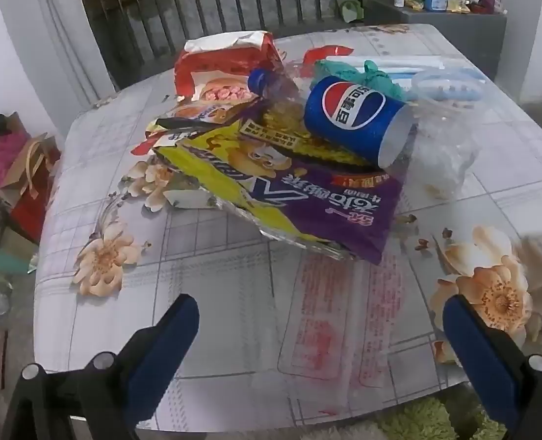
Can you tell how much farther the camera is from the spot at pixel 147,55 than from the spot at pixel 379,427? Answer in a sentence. Depth difference is 77.5 inches.
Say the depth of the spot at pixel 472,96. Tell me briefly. Estimated at 11.1 inches.
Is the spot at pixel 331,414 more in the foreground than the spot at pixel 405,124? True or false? True.
